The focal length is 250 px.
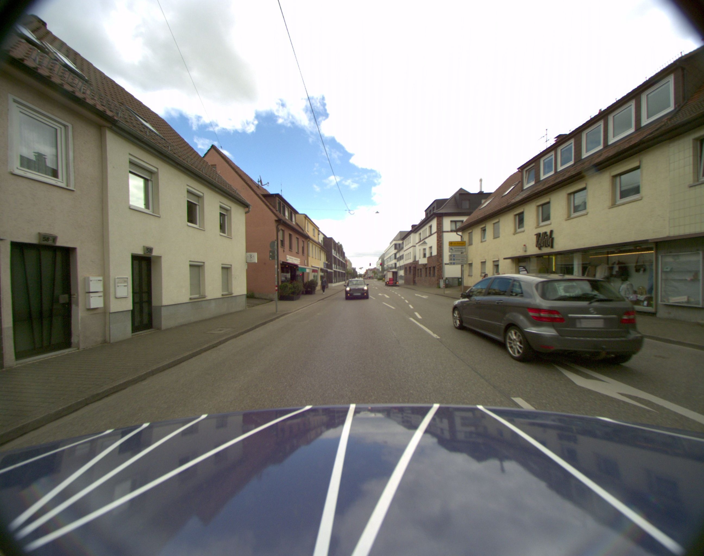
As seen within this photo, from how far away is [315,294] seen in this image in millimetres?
23630

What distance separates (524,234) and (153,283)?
17.9 metres

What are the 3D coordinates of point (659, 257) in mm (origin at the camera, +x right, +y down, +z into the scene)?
(9945, -755, 8034)

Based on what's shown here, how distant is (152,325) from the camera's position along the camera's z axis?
23.6 ft

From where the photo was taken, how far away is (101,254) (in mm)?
5733

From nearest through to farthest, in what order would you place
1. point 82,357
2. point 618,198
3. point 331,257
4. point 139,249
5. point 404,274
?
1. point 82,357
2. point 139,249
3. point 618,198
4. point 331,257
5. point 404,274

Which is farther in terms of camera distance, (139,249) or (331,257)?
(331,257)

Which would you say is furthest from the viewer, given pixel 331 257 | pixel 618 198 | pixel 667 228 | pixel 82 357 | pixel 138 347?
pixel 331 257

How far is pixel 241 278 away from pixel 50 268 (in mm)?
6984

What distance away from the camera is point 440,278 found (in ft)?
102

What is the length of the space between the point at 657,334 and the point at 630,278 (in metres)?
10.4

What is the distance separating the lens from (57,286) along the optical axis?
5180mm

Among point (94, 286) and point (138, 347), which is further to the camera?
point (138, 347)

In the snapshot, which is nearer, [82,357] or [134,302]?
[82,357]

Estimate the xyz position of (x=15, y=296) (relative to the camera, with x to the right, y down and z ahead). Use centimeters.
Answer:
(-608, 29, 445)

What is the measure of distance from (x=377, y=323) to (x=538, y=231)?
11092 mm

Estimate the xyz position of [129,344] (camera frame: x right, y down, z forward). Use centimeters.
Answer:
(-561, 161, 621)

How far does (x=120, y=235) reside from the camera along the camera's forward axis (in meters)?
6.09

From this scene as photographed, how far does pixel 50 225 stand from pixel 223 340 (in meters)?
4.12

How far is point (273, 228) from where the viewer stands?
54.1ft

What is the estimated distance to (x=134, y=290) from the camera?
679cm

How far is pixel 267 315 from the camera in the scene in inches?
452

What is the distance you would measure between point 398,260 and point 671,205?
68.4 m
